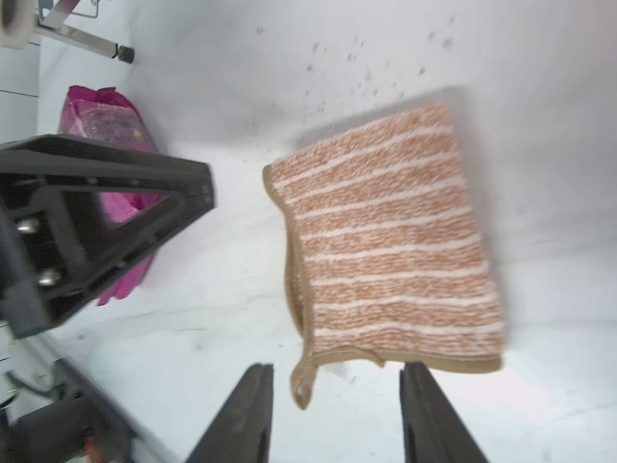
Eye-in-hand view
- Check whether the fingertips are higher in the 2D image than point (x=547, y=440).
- Yes.
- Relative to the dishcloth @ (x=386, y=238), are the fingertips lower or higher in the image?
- The fingertips are lower in the image.
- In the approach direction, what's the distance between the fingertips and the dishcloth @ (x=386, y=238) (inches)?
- In the pointing direction, the distance still to close between the jaws and the dishcloth @ (x=386, y=238) is 4.0 inches.
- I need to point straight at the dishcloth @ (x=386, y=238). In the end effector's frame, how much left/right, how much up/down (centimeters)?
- The alignment correction needed for the dishcloth @ (x=386, y=238) in the tool frame is 2.5 centimeters to the right and 2.7 centimeters down.
